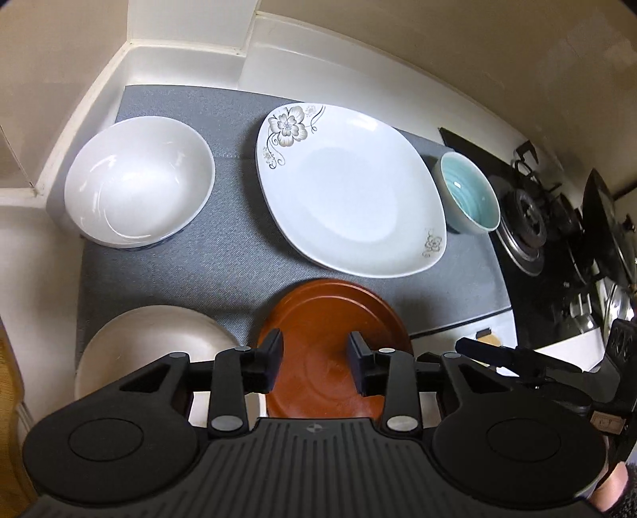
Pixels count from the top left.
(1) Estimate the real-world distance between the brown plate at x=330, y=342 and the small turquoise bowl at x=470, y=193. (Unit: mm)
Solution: 322 mm
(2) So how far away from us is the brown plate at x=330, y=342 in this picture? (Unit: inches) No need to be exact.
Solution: 10 in
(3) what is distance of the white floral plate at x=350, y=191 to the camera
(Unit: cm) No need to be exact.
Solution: 31 cm
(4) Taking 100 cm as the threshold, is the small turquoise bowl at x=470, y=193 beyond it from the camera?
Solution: No
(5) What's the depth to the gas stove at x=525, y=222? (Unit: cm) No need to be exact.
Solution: 42 cm
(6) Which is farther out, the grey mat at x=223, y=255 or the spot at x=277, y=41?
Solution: The spot at x=277, y=41
